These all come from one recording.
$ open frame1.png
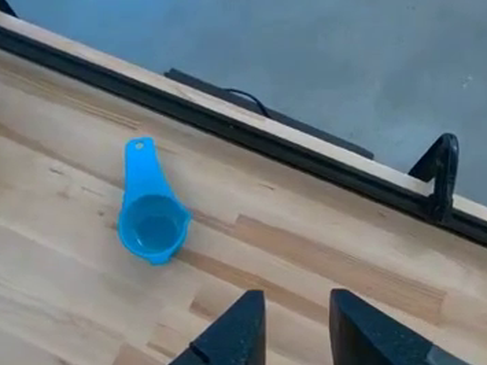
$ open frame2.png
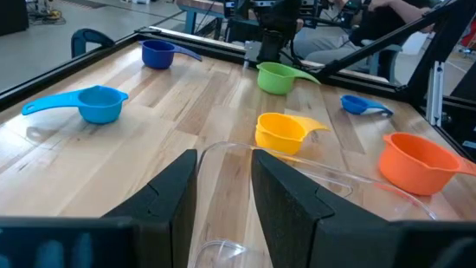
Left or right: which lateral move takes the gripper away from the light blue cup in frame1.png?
Right.
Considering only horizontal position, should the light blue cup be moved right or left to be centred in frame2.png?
Right.
